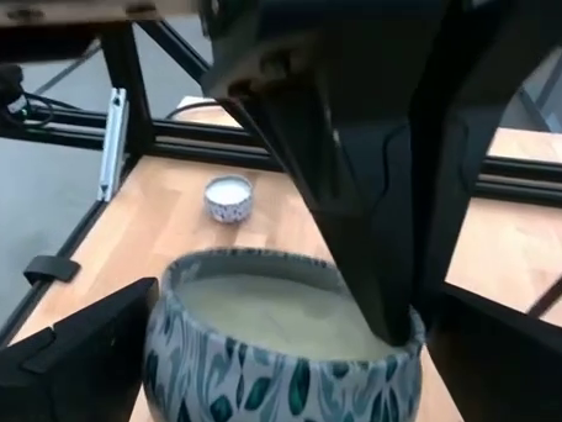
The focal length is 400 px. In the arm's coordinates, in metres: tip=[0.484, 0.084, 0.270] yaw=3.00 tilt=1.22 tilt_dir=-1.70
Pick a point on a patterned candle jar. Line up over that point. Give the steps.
Patterned candle jar: pixel (256, 380)
Going straight down, the gripper lands at: (284, 292)
Offset right in the image ≈ -0.007 m
Offset up in the image ≈ -0.037 m
Image right, in the arm's axes = (cos(yaw), sin(yaw)) = (cos(3.00), sin(3.00)) = (-0.990, 0.141)
Image up, in the arm's axes = (-sin(yaw), cos(yaw)) = (-0.141, -0.990)
Move = offset right × image right + offset up × image up = -0.007 × (-0.990, 0.141) + (-0.037) × (-0.141, -0.990) = (0.012, 0.036) m
Target = tip + move = (0.484, 0.084) + (0.012, 0.036) = (0.496, 0.120) m
Distance to move = √(0.012² + 0.036²) = 0.038 m
Lined up to begin with (within 0.02 m)? 0.038 ≥ 0.02, so no
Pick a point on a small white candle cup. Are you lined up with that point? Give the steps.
Small white candle cup: pixel (228, 190)
Going straight down, the gripper lands at: (284, 292)
Offset right in the image ≈ -0.041 m
Offset up in the image ≈ 0.333 m
Image right, in the arm's axes = (cos(yaw), sin(yaw)) = (cos(3.00), sin(3.00)) = (-0.990, 0.141)
Image up, in the arm's axes = (-sin(yaw), cos(yaw)) = (-0.141, -0.990)
Move = offset right × image right + offset up × image up = -0.041 × (-0.990, 0.141) + 0.333 × (-0.141, -0.990) = (-0.006, -0.335) m
Target = tip + move = (0.484, 0.084) + (-0.006, -0.335) = (0.478, -0.251) m
Distance to move = √((-0.006)² + (-0.335)²) = 0.335 m
Lined up (within 0.02 m)? 0.335 ≥ 0.02, so no
